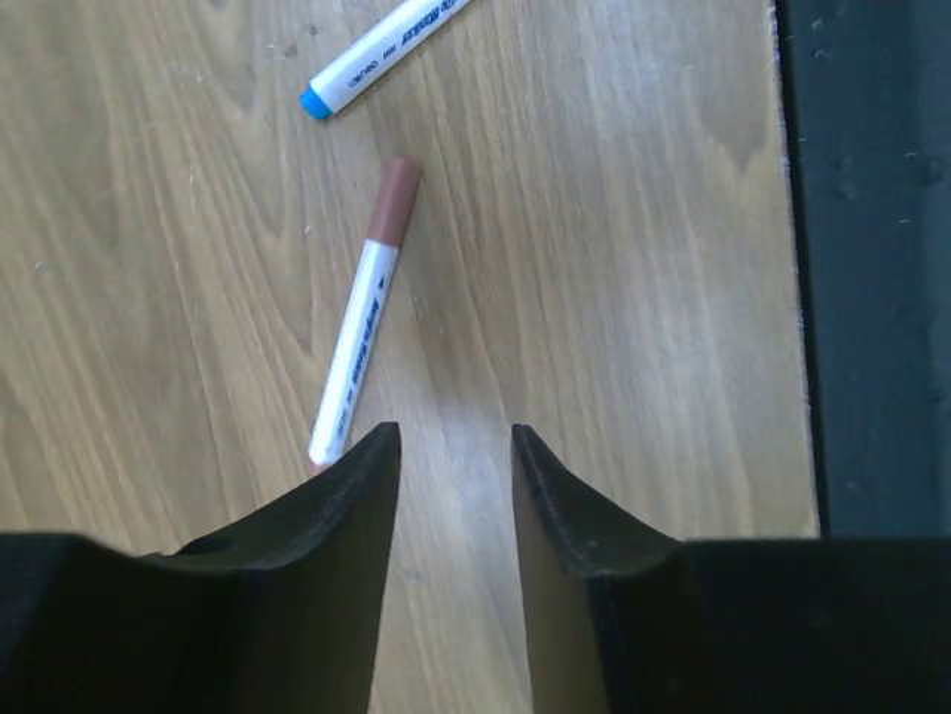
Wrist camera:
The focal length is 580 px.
How far is the brown-capped pen at 364,335 from my fingertips?
[A] 0.216 m [B] 0.080 m [C] 0.132 m [D] 0.049 m
B
Left or right: where is the blue-tipped pen at 379,52 relative to the jaws?
[A] left [B] right
A
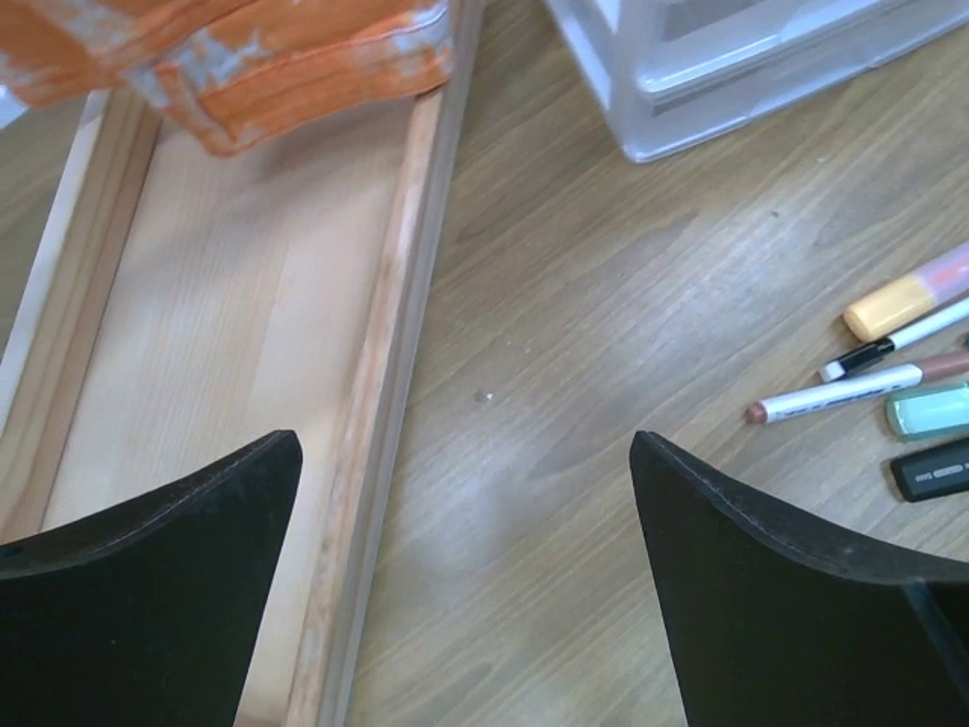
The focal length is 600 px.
How far is the organiser at 757,68 from my fingertips?
[A] 0.208 m [B] 0.297 m [C] 0.146 m [D] 0.102 m
B
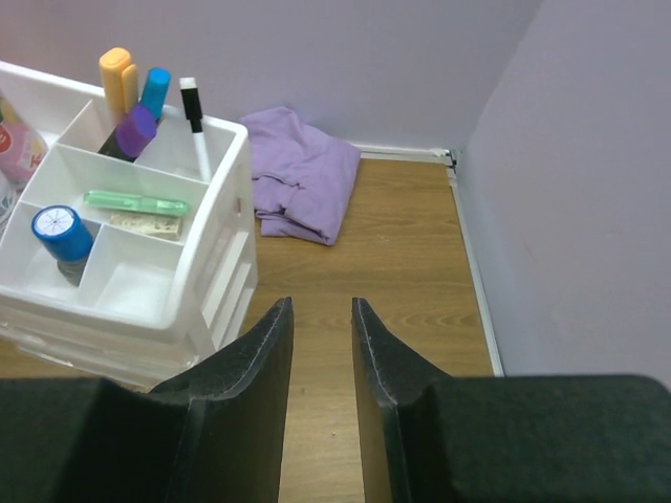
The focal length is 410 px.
How far is the tray at 229,193 from my fingertips?
[A] 0.216 m [B] 0.385 m [C] 0.121 m
A
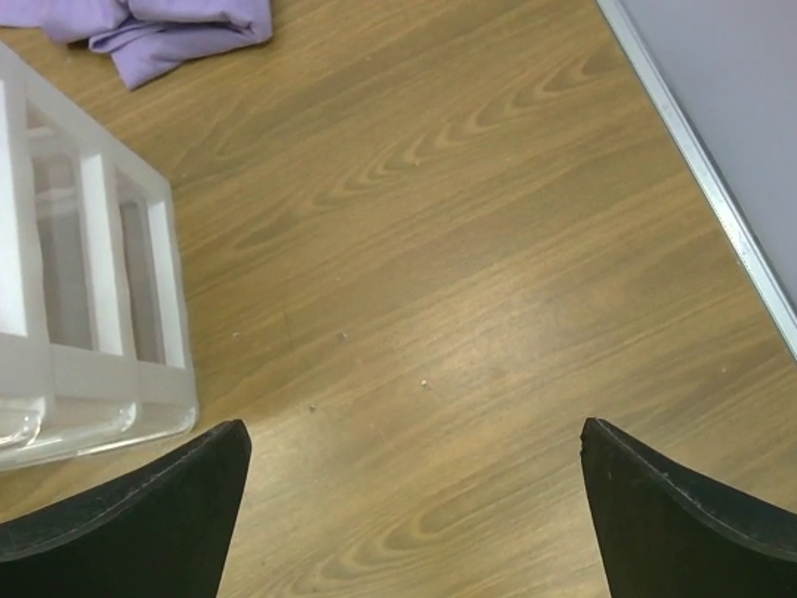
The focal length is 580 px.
How far is the purple cloth at 181,30 from my fingertips?
[A] 0.358 m [B] 0.716 m [C] 1.432 m
A
